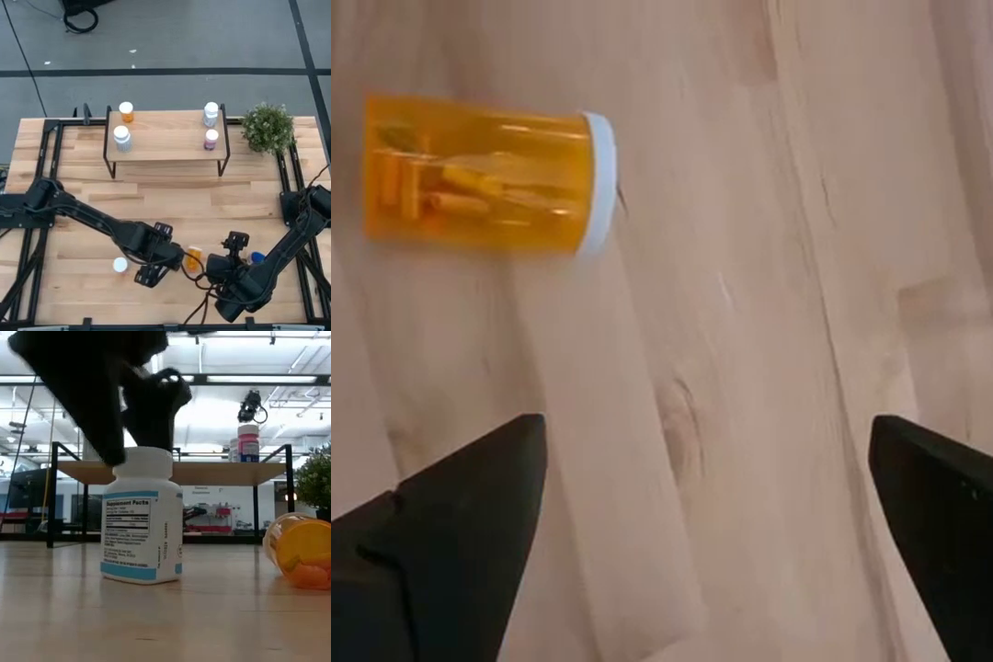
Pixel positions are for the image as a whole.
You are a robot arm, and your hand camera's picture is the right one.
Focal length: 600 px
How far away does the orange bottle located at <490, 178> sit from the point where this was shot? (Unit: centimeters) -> ~17 cm
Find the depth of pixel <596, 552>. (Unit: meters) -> ~0.21 m
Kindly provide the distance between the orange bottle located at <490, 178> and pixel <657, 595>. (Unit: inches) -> ~6 in
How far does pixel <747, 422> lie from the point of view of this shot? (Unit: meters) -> ~0.24 m
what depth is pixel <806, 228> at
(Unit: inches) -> ~10 in
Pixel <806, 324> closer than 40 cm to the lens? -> yes
